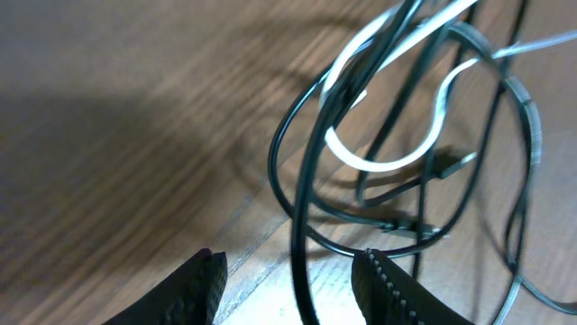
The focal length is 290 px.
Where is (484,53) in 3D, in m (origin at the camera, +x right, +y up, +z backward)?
(0.150, 0.084, -0.224)

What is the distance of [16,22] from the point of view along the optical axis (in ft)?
0.447

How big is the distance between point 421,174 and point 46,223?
20.4 cm

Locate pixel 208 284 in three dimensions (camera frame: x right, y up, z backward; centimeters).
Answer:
(-2.6, -3.8, -9.2)

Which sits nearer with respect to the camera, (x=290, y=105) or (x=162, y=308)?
(x=162, y=308)

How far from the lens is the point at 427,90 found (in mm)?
202

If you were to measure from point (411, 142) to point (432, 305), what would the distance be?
0.147 metres

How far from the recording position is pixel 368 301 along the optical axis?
91mm

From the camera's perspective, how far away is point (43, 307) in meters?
0.124

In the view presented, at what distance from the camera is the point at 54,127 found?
0.134 meters

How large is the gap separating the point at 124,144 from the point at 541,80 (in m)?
0.310

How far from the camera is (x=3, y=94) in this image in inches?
5.14

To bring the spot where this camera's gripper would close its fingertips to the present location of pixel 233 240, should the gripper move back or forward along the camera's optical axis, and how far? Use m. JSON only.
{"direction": "forward", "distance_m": 0.055}

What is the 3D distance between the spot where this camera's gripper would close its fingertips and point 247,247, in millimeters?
62

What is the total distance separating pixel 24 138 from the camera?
0.130 meters

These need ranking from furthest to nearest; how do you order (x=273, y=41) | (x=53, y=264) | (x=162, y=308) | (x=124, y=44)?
(x=273, y=41)
(x=124, y=44)
(x=53, y=264)
(x=162, y=308)

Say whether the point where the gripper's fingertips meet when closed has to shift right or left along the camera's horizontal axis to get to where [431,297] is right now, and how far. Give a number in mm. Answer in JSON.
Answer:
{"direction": "right", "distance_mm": 32}

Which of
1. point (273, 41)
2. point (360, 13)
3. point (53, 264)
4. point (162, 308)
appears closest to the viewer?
point (162, 308)

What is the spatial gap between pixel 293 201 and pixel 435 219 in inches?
3.84

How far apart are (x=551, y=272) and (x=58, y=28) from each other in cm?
34.4

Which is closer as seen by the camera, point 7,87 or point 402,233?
point 7,87

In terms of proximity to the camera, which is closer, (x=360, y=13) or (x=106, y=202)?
(x=106, y=202)

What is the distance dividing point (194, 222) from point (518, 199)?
0.226 m

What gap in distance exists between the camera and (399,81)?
7.72 inches

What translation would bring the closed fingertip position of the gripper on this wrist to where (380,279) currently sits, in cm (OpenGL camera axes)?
(2.5, 0.2, 1.6)

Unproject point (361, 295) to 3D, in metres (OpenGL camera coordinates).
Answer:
(0.024, -0.044, -0.097)

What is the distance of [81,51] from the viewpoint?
0.467 feet
